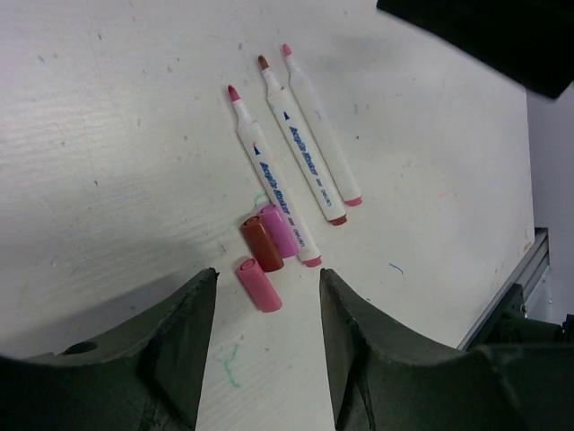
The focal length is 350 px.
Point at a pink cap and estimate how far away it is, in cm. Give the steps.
Pixel: (260, 289)
Edges: (243, 261), (273, 311)
Span in pixels = √((273 - 243)² + (311 - 261)²) = 58 px
True span ≈ 3.3 cm
Distance from the camera = focal length · true span / span in pixels = 350 · 3.3 / 58 = 19.9 cm
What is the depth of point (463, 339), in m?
0.395
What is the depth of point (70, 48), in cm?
13.0
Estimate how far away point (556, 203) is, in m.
0.610
